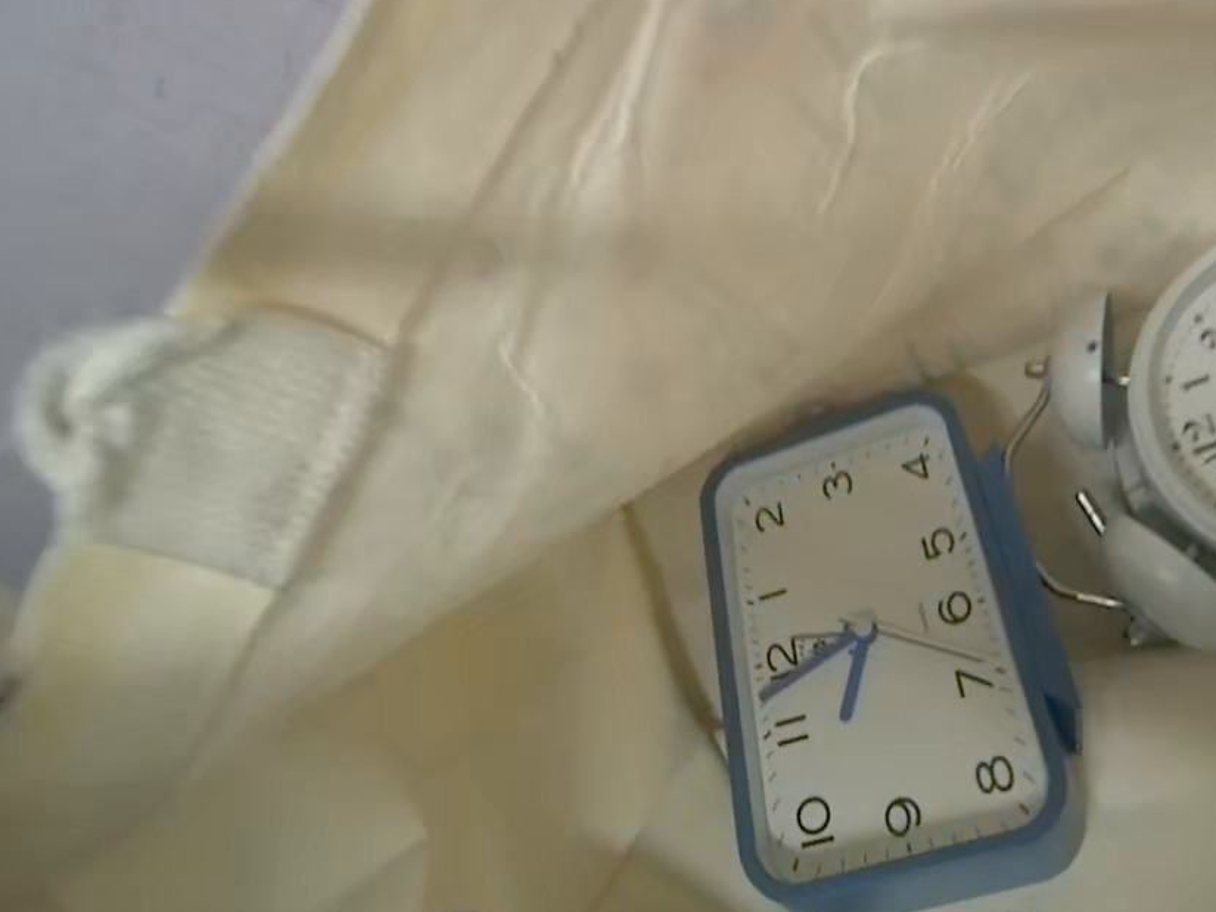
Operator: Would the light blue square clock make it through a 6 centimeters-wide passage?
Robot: nope
